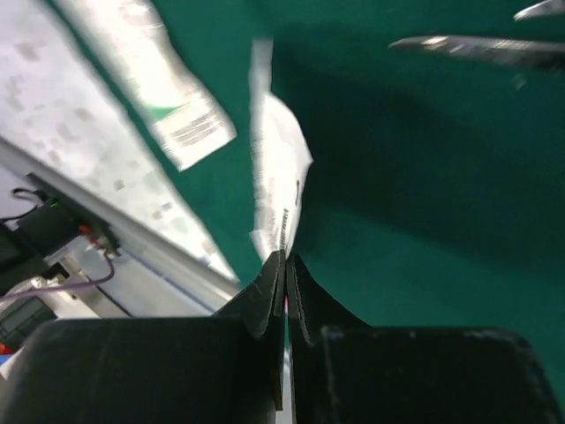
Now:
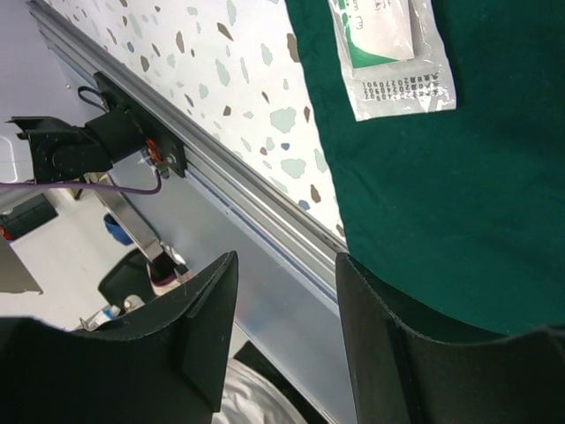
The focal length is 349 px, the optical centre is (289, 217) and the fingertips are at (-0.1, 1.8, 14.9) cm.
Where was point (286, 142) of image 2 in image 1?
[165, 203]
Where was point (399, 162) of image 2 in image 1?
[236, 199]
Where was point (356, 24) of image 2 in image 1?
[140, 86]
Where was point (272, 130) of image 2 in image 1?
[151, 194]
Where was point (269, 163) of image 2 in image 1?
[166, 226]
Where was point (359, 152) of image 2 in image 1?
[210, 197]
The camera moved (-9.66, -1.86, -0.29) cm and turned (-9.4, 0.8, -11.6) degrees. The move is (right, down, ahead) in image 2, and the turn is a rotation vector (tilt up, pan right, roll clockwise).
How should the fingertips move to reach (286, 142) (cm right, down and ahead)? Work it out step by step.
In image 1: (165, 203)
Lens distortion: small
Without the rotation = (165, 203) rotated by (9.4, -0.8, 11.6) degrees = (168, 119)
Shift in x = 168 - 286 = -118 px
Pixels from centre = 168 - 289 = -121 px
Depth = (focal length · move right - pixels from centre · move ahead) / shift = (349 · (-9.66) - (-121) · (-0.29)) / (-118) = (-3371.34 - 35.09) / (-118) = -3406.43 / (-118) = 28.9 cm
Right of the camera = (x - centre x) · depth / focal length = (286 - 289) · 28.9 / 349 = -0.2 cm
Down from the camera = (y - centre y) · depth / focal length = (142 - 217) · 28.9 / 349 = -6.2 cm
From the fingertips = (right, down, depth) - fingertips = (-0.2, -6.2, 28.9) - (-0.1, 1.8, 14.9) = (-0.1, -8.0, 14.0) cm
Would closing now pinch that exact spot? no
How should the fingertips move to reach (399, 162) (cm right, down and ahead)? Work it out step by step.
In image 1: (236, 199)
Lens distortion: small
Without the rotation = (236, 199) rotated by (9.4, -0.8, 11.6) degrees = (240, 130)
Shift in x = 240 - 399 = -159 px
Pixels from centre = 240 - 289 = -49 px
Depth = (focal length · move right - pixels from centre · move ahead) / shift = (349 · (-9.66) - (-49) · (-0.29)) / (-159) = (-3371.34 - 14.21) / (-159) = -3385.55 / (-159) = 21.3 cm
Right of the camera = (x - centre x) · depth / focal length = (399 - 289) · 21.3 / 349 = 6.7 cm
Down from the camera = (y - centre y) · depth / focal length = (162 - 217) · 21.3 / 349 = -3.4 cm
From the fingertips = (right, down, depth) - fingertips = (6.7, -3.4, 21.3) - (-0.1, 1.8, 14.9) = (6.8, -5.2, 6.4) cm
Would closing now pinch that exact spot? no
